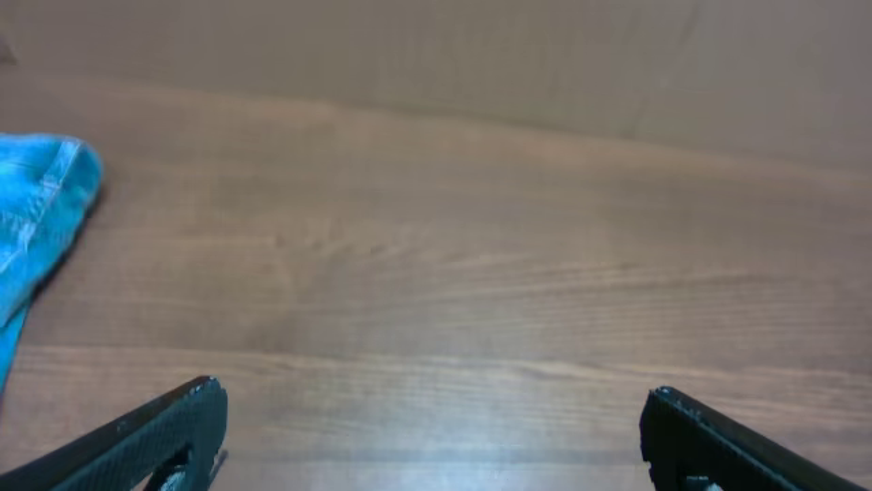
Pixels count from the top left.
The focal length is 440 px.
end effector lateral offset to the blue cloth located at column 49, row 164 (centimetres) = 32.0 to the left
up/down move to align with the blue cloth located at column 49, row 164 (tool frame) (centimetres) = 2.6 down
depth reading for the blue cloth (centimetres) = 36.1
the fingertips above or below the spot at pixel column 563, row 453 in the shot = above
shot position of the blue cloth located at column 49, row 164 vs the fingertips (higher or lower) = higher
